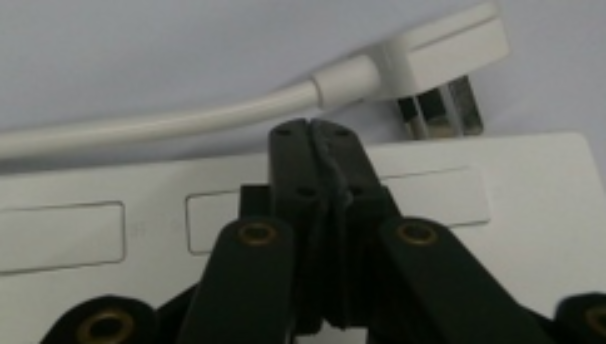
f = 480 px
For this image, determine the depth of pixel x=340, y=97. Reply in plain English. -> The scene depth at pixel x=340, y=97 is 5.1 inches.
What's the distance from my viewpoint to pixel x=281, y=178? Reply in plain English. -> The image puts pixel x=281, y=178 at a depth of 3.3 inches.
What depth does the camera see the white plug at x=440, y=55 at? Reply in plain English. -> Measured from the camera, the white plug at x=440, y=55 is 4.8 inches away.
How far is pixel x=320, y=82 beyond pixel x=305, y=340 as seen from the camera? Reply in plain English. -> The range offset of pixel x=320, y=82 beyond pixel x=305, y=340 is 0.9 inches.
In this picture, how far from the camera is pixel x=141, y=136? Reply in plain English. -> In this image, the depth of pixel x=141, y=136 is roughly 4.8 inches.
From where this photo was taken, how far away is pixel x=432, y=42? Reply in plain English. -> The camera sees pixel x=432, y=42 at a depth of 4.8 inches.
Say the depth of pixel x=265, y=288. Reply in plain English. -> From where the picture was taken, pixel x=265, y=288 is about 2.4 inches away.
